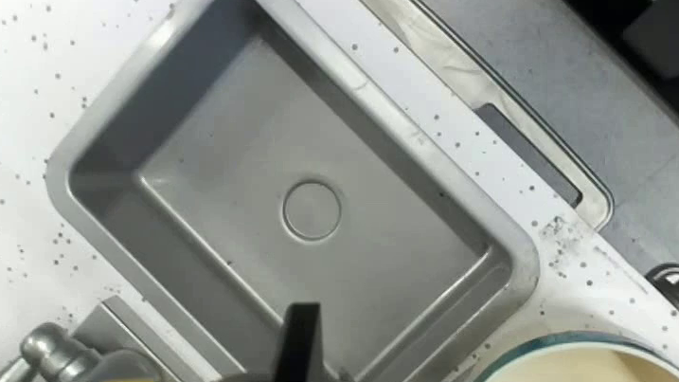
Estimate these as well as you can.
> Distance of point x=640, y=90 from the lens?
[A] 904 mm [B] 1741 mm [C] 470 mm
A
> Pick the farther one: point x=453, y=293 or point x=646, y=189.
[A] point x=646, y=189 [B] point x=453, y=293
A
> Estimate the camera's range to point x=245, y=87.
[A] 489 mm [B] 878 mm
A
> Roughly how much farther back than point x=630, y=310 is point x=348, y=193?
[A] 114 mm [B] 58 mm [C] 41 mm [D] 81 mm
A
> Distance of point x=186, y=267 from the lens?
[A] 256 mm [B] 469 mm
B
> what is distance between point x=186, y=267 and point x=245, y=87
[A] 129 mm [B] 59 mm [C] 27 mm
A
